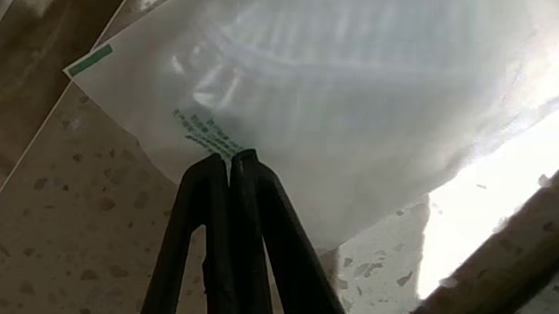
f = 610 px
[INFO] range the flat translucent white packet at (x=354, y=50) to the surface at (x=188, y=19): 3 cm
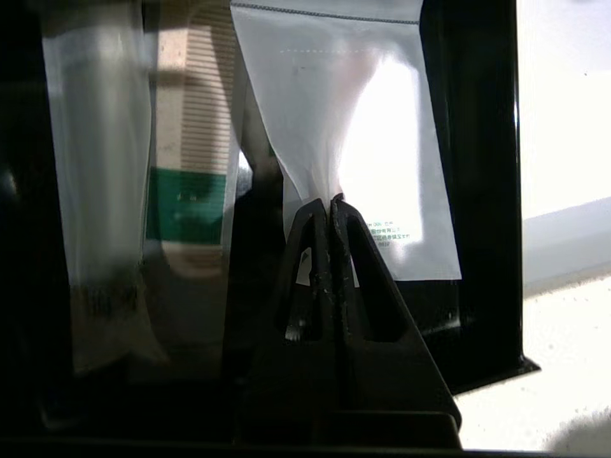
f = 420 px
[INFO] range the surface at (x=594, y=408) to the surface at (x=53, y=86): 32 cm
